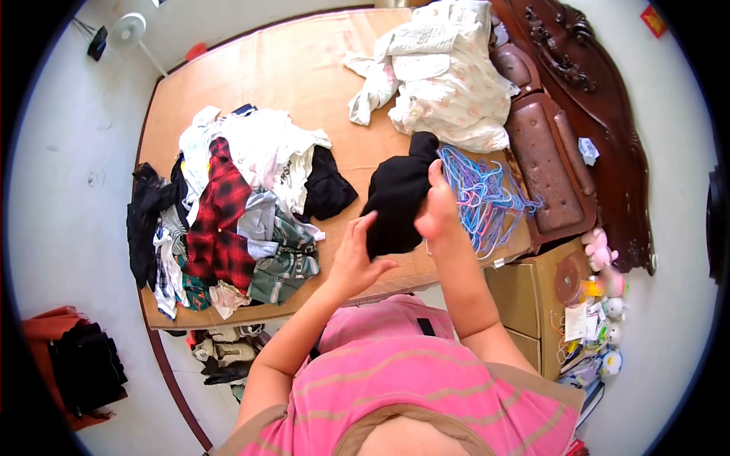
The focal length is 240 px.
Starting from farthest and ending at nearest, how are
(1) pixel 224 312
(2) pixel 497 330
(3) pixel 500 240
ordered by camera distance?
(3) pixel 500 240
(1) pixel 224 312
(2) pixel 497 330

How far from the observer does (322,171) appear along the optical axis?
88.2 cm

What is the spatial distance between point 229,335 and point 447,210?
1125 millimetres

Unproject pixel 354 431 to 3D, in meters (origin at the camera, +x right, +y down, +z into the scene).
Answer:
(-0.013, 0.212, 0.171)

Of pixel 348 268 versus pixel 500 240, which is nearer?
pixel 348 268

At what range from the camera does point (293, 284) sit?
0.82m

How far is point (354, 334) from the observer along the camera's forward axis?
401mm

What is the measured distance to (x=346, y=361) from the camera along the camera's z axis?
0.895 feet

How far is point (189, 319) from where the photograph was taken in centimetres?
76.5

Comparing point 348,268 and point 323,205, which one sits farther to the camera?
point 323,205

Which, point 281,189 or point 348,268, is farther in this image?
point 281,189

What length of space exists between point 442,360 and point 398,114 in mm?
927

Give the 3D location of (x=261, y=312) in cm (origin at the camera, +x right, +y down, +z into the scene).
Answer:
(-40.6, 34.0, 80.4)

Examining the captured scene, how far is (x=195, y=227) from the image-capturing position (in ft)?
2.15

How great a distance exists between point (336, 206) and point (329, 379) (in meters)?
0.70

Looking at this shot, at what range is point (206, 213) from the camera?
67.7 centimetres

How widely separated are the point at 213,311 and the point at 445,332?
2.903ft

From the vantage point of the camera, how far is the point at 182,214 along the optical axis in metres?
0.76

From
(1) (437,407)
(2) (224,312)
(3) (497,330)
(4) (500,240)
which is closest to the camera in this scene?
(1) (437,407)

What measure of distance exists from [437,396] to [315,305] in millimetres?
239

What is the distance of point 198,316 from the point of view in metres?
0.77

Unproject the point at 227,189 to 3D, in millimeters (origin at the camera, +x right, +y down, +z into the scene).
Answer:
(-502, -130, 736)

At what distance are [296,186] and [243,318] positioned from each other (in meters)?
0.58
